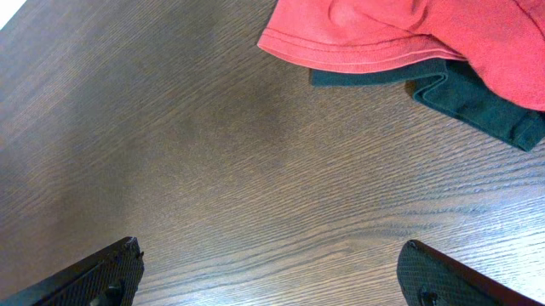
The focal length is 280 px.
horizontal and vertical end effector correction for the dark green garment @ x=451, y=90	right: 12.3 cm and up: 3.2 cm
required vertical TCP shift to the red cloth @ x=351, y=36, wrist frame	up: 6.4 cm
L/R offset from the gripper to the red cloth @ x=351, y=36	right: 6.1 cm
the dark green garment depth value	18.7 cm
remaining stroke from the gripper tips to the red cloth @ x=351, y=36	15.5 cm
